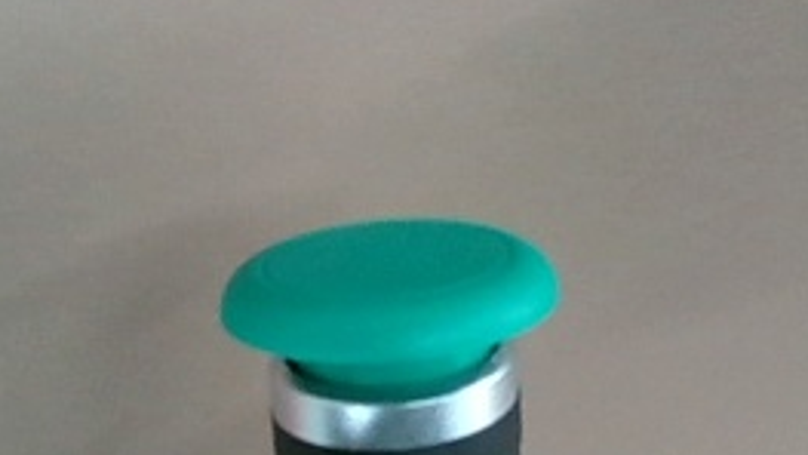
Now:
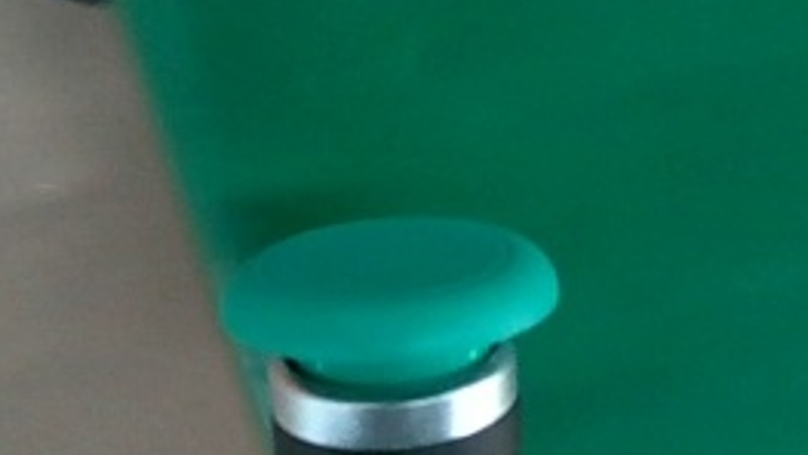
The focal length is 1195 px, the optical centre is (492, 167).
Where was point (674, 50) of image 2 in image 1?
out of view
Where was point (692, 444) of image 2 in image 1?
out of view
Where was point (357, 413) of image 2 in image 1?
moved
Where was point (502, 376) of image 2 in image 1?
moved
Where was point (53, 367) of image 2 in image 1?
out of view
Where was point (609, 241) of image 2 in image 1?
out of view
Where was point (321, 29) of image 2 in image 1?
out of view
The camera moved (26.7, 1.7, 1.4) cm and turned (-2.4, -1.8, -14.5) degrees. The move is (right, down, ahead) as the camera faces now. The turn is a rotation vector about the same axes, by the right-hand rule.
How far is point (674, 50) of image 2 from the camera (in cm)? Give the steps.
In image 1: out of view, so can't triangulate
Estimated depth ≈ 20.1 cm
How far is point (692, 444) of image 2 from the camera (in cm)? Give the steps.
In image 1: out of view, so can't triangulate
Estimated depth ≈ 22.8 cm
